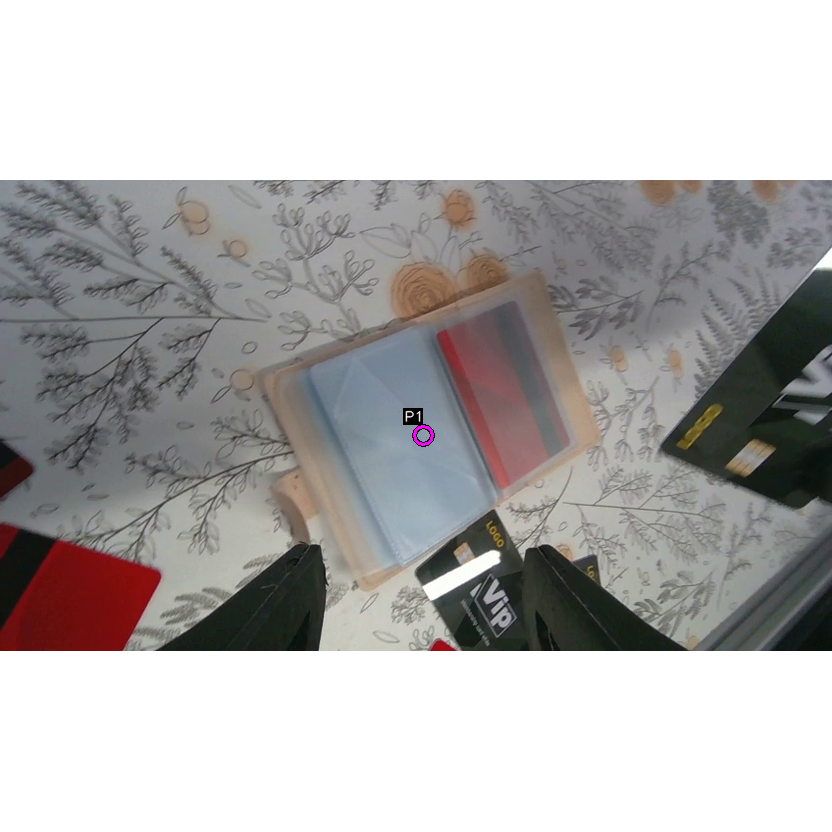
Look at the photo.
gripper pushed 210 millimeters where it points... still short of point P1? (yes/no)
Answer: no
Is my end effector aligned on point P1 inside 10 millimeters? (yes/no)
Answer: no
